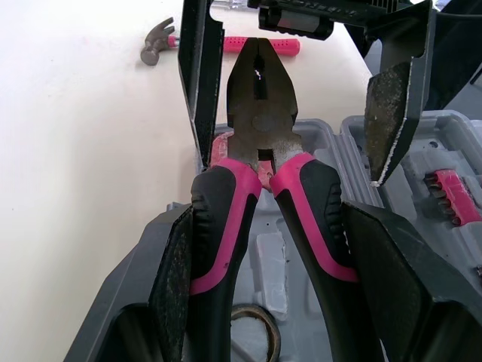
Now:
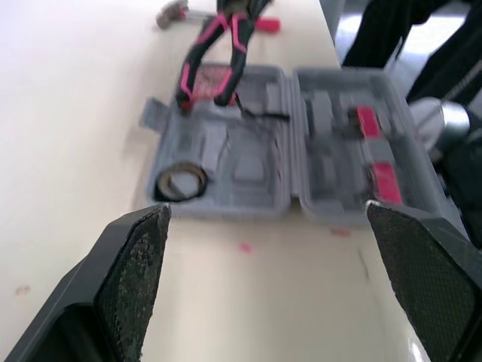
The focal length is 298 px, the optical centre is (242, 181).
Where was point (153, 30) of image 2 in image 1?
[137, 68]
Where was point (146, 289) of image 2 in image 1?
on the gripper
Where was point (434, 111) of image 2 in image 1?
out of view
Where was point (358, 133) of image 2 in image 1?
[447, 213]
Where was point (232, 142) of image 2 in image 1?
[293, 253]
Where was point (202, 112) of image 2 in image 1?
hidden
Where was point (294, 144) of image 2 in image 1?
hidden
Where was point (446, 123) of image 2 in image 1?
out of view
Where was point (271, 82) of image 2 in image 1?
[318, 144]
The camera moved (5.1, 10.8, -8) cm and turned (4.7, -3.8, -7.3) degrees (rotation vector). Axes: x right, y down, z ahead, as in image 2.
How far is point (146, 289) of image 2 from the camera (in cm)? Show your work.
Match in image 1: it moves with the camera, so can't triangulate
Depth ≈ 7.8 cm
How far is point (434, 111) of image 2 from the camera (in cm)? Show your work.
Match in image 1: out of view, so can't triangulate
Depth ≈ 37.5 cm
